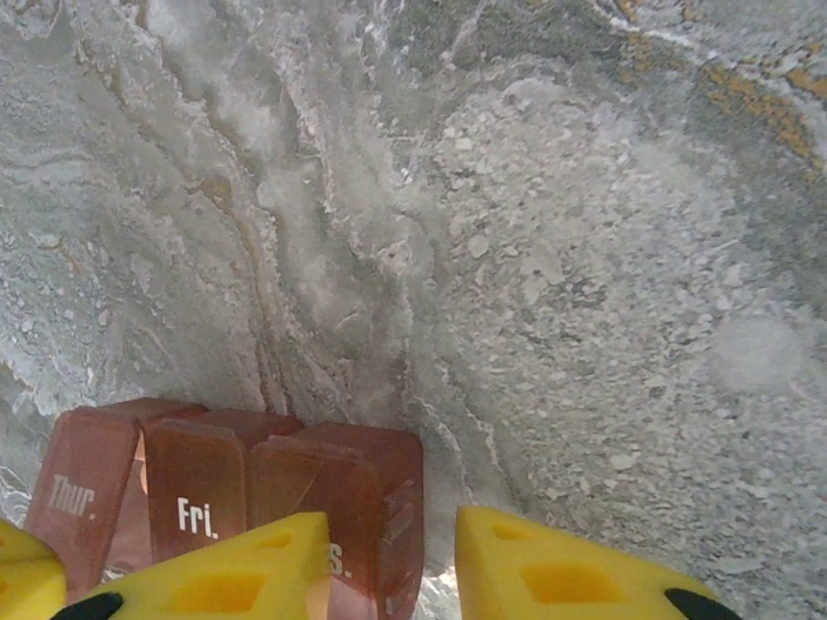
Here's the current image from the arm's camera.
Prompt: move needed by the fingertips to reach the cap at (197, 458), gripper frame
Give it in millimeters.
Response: left: 39, up: 3, forward: 17

